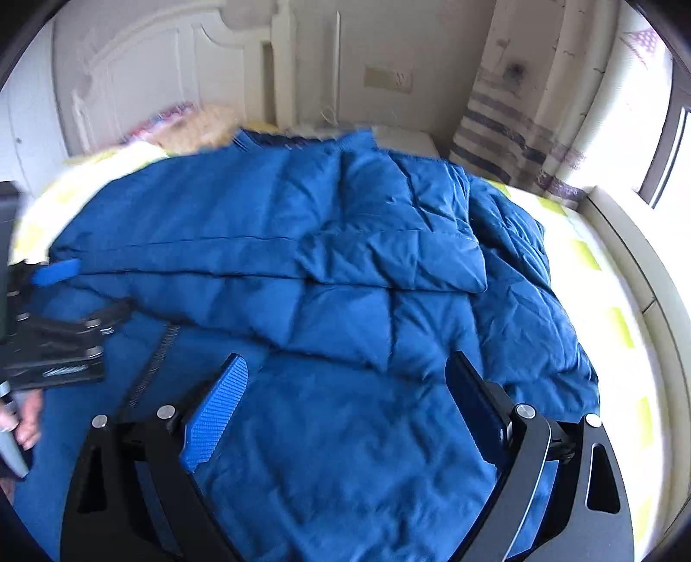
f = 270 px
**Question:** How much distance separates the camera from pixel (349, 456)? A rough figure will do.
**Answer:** 10 centimetres

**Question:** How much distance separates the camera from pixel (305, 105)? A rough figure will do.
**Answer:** 88 centimetres

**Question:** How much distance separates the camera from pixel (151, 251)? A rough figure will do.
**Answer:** 15 centimetres

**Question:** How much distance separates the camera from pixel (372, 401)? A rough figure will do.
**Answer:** 11 centimetres

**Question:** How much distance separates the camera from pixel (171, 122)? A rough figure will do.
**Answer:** 69 centimetres

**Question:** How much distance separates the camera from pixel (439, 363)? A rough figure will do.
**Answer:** 12 centimetres

